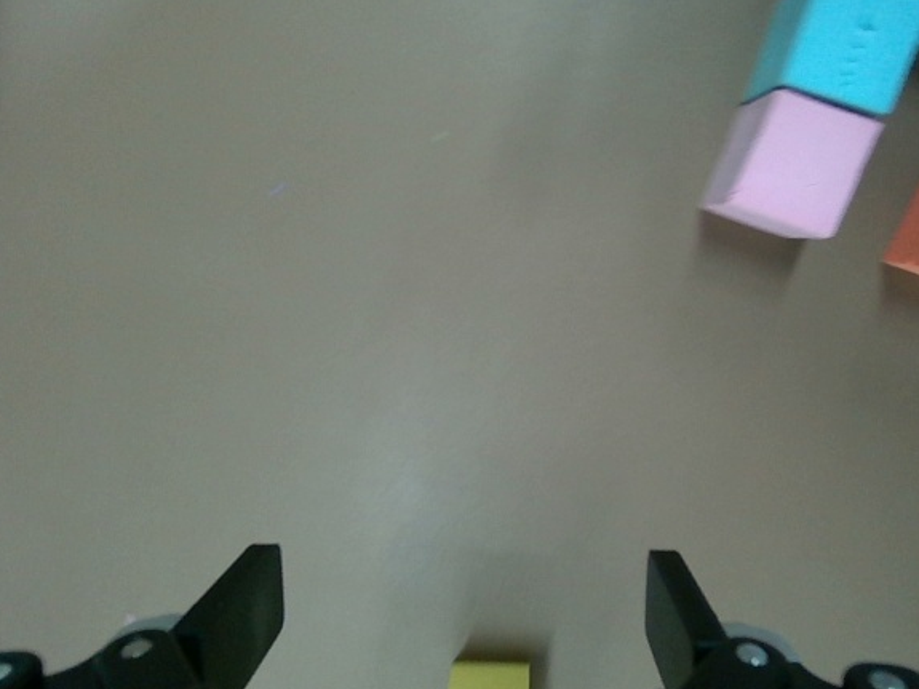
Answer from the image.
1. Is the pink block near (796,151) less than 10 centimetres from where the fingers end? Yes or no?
No
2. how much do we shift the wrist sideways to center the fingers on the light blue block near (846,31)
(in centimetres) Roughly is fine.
Right by 18 centimetres
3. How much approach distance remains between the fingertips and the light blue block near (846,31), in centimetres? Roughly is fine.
17 centimetres
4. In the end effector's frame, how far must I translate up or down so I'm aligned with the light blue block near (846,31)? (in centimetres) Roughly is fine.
Up by 21 centimetres
